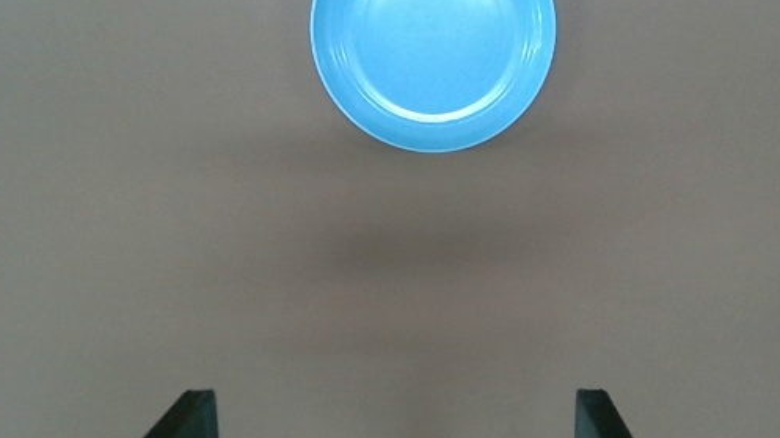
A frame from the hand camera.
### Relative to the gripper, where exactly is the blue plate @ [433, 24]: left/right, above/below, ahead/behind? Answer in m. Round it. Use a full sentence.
In the tool frame, the blue plate is offset from the fingertips by 0.01 m right, 0.16 m up and 0.36 m forward.

